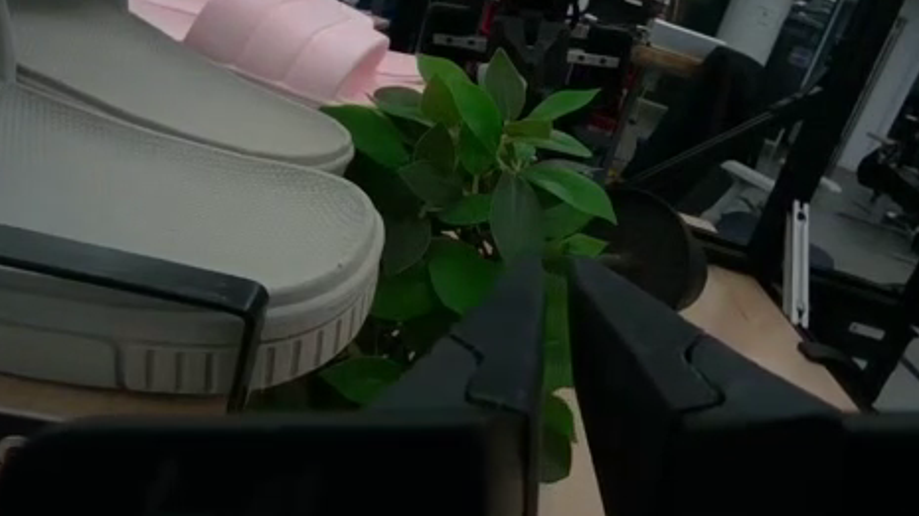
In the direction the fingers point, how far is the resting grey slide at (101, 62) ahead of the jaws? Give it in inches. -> Approximately 6.1 in.
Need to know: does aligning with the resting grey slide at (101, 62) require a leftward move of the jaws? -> yes
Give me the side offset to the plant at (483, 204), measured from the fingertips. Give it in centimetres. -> About 1.7 cm to the left.
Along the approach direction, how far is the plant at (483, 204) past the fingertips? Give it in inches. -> 6.1 in or so.
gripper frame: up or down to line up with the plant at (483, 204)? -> You'd move down.
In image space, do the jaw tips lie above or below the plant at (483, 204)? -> The jaw tips appear below the plant at (483, 204) in the image.
